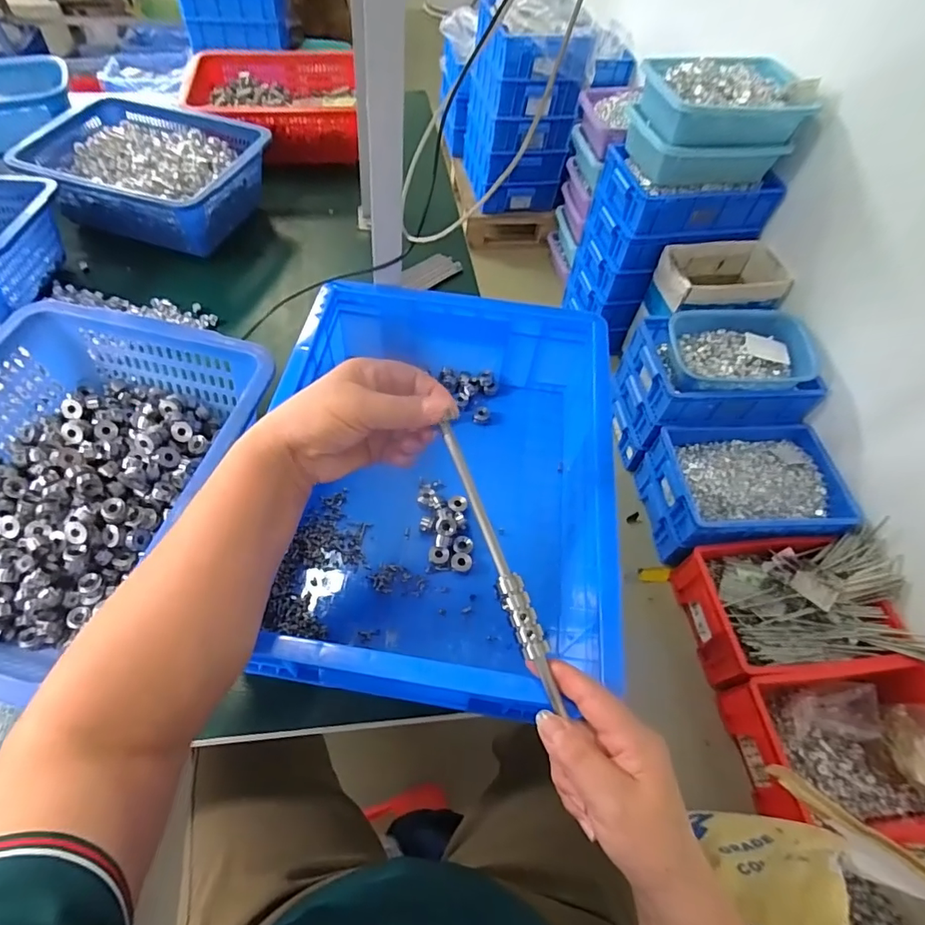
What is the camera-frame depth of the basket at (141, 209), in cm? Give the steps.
Edge pixels: (6, 153), (256, 209)
True size across the line of sight ≈ 38.0 cm
Apparent size = √((256 - 6)² + (209 - 153)²) = 256 px
Focal length ≈ 500 px
Distance = focal length × true size / apparent size = 500 × 38.0 / 256 = 74.2 cm
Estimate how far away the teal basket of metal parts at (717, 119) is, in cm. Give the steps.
Edge pixels: (637, 105), (819, 105)
True size across the line of sight ≈ 46.9 cm
Apparent size = 819 - 637 = 182 px
Distance = focal length × true size / apparent size = 500 × 46.9 / 182 = 128.8 cm
